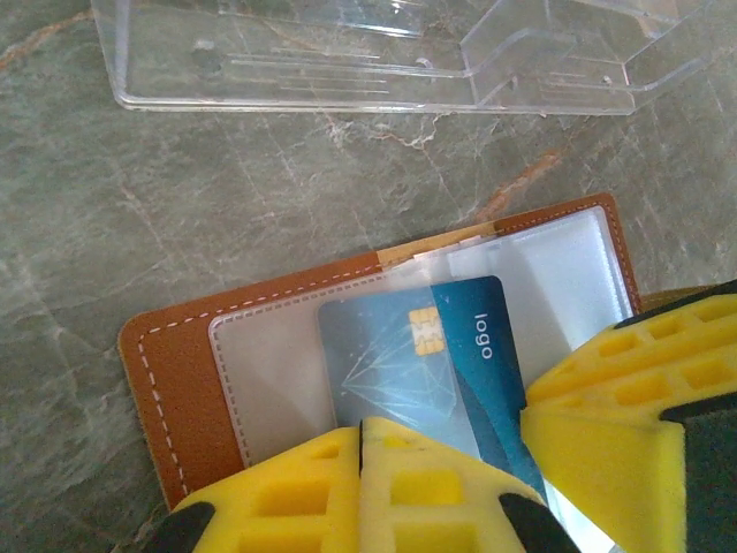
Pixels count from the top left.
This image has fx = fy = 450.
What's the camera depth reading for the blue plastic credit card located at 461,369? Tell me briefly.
Depth: 11.1 centimeters.
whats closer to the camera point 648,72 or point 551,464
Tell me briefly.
Should be point 551,464.
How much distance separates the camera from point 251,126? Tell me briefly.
About 10.1 centimeters.
